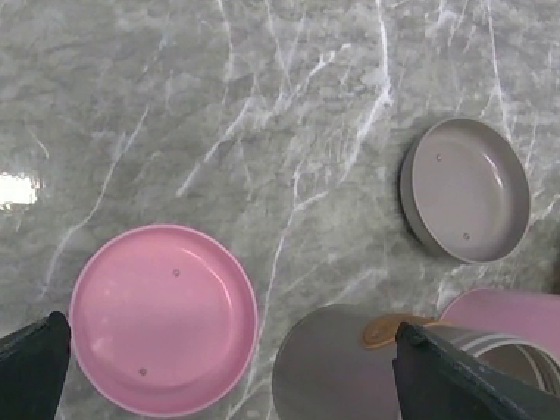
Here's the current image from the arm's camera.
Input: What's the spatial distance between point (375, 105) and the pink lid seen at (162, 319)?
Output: 8.6 in.
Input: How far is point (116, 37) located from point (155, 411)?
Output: 8.8 in.
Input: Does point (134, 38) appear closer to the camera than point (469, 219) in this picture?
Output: Yes.
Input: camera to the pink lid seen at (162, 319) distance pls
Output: 13.6 in.
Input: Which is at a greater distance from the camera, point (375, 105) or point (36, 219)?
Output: Point (375, 105).
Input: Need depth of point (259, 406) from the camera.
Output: 15.1 in.
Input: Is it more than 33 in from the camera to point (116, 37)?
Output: No.
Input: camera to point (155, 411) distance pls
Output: 12.5 in.
